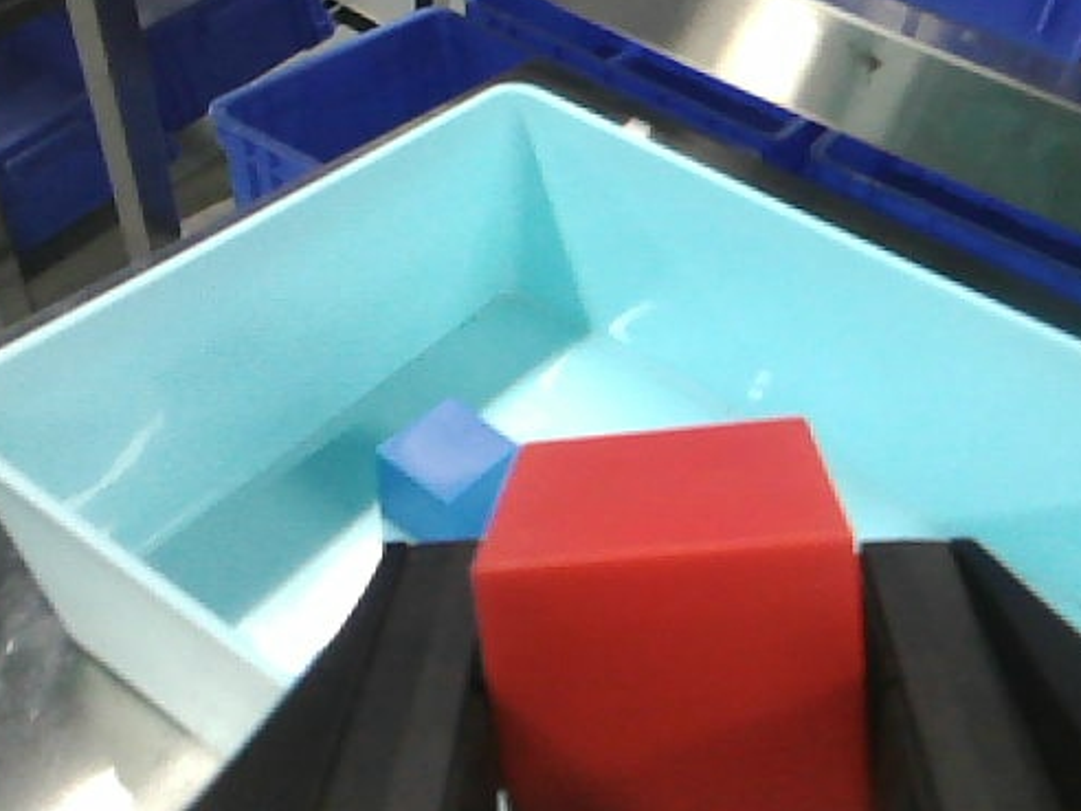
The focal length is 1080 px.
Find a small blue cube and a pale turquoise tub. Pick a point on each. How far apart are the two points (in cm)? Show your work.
Small blue cube: pixel (447, 467), depth ≈ 36.4 cm
Pale turquoise tub: pixel (104, 491), depth ≈ 33.1 cm
Difference in the image plane ≈ 9.6 cm
Depth difference = 36.4 − 33.1 = 3.3 cm
Straight-line distance = √(difference in the image plane² + depth difference²) = √(9.6² + 3.3²) = 10.2 cm
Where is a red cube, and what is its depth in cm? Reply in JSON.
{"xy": [664, 532], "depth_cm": 9.7}
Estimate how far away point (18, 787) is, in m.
0.30
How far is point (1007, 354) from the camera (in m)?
0.36
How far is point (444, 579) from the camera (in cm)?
10.3
